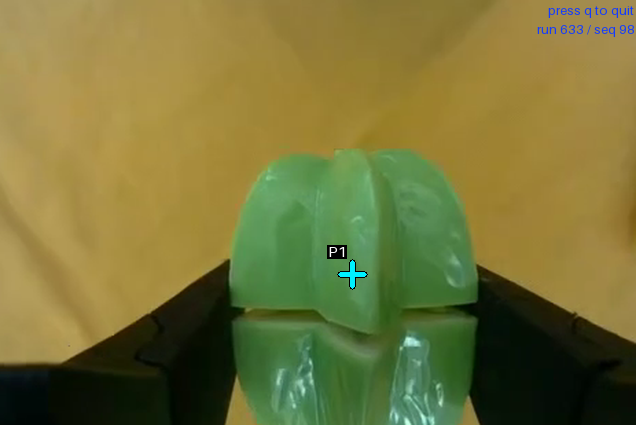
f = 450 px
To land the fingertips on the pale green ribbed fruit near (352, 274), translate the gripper 0.1 cm right, 1.5 cm up and 2.4 cm back.
